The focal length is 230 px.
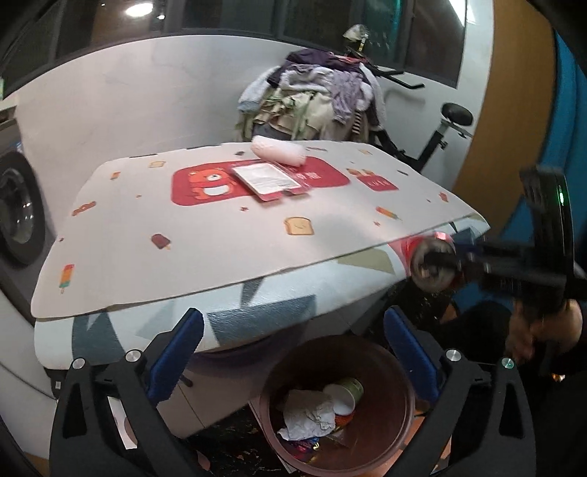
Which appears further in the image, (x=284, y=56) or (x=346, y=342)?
(x=284, y=56)

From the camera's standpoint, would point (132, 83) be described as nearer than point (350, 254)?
No

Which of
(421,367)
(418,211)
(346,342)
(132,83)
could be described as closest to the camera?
(421,367)

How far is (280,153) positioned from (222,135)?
36.51 inches

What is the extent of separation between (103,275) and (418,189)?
0.689 m

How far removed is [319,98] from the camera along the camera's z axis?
882mm

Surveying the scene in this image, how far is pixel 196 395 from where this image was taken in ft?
1.681

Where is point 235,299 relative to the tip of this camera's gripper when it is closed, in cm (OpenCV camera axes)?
(-5.9, 2.4, 9.9)

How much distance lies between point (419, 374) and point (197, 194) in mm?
402

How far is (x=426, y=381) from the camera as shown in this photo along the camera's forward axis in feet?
0.206

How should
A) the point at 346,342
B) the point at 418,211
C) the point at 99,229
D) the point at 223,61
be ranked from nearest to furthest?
1. the point at 99,229
2. the point at 346,342
3. the point at 418,211
4. the point at 223,61

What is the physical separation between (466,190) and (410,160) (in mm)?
496

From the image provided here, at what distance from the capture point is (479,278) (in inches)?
5.29

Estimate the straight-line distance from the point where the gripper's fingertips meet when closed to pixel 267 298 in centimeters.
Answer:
11.3

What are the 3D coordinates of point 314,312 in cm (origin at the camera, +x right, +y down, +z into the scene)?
(2.5, 7.5, 24.0)

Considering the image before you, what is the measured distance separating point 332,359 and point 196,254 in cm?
33.1

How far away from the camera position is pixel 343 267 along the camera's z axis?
0.286 metres

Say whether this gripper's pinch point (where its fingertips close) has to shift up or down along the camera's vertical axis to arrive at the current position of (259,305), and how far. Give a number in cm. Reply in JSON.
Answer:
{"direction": "down", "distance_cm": 3.0}

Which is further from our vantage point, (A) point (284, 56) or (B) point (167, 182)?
(A) point (284, 56)

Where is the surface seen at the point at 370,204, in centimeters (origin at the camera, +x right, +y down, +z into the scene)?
(15.3, -7.7, 41.8)

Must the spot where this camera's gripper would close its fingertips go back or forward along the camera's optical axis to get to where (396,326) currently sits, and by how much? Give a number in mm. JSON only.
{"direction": "back", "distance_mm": 34}

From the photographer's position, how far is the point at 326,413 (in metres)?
0.367

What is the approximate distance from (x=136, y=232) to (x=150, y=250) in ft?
0.176

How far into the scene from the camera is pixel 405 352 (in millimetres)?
85

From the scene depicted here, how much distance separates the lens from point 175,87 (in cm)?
83.5

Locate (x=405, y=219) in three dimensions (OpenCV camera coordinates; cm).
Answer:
(21.8, -4.8, 39.5)

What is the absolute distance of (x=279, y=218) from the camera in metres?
0.344
